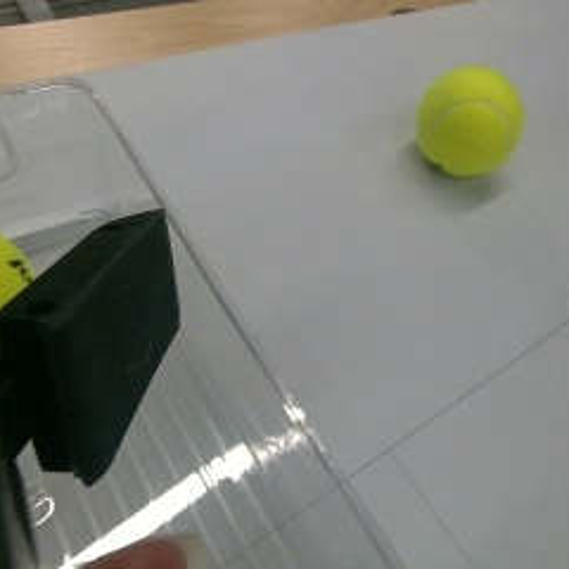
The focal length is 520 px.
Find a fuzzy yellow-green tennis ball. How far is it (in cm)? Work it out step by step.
Position in the image: (472, 107)
Edges: (470, 67), (470, 174)
Size in pixels = 174 - 67 = 107 px
Physical size ≈ 6.2 cm
Depth = focal length · physical size / size in pixels = 520 · 6.2 / 107 = 30.1 cm
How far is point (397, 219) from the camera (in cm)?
30.6
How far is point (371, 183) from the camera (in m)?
0.321
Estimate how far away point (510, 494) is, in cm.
22.3
